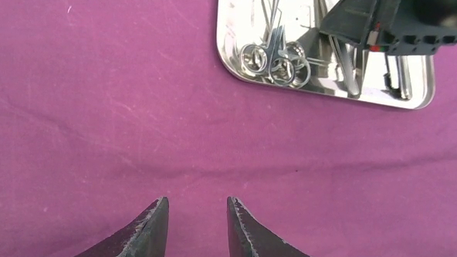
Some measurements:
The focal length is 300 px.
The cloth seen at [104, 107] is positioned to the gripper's left.
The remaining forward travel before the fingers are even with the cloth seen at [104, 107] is 9.8 cm.
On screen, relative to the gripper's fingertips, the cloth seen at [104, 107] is higher.
